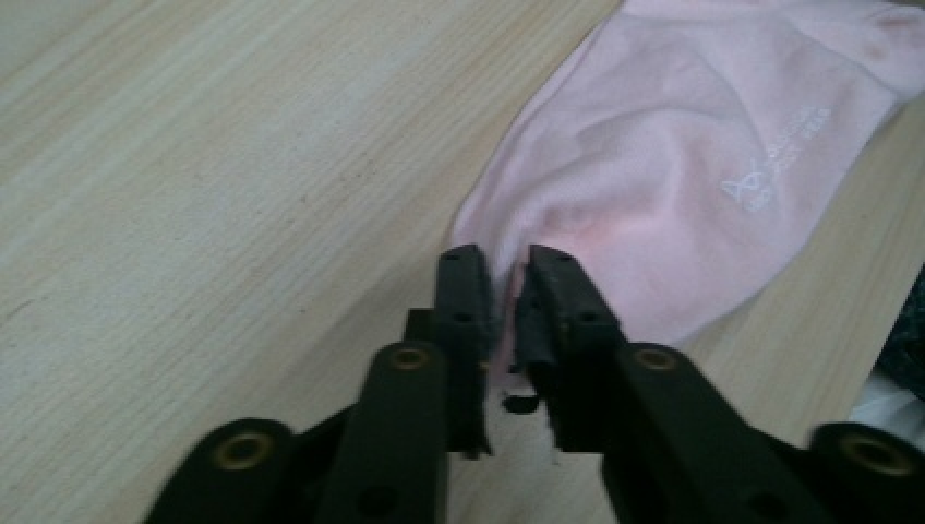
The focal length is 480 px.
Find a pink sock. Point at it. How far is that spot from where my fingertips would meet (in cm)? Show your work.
Where the fingertips would meet: at (503, 293), depth ≈ 11.4 cm
Pink sock: at (681, 145), depth ≈ 11.9 cm
Ahead = object depth − fingertip depth = 11.9 − 11.4 = 0.5 cm
Right of the fingertips ≈ 4.6 cm
Down from the fingertips ≈ -3.7 cm
Total distance = √(ahead² + right² + down²) = √(0.5² + 4.6² + (-3.7)²) = 5.9 cm
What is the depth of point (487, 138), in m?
0.136
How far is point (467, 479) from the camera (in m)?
0.114
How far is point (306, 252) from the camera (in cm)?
12.0
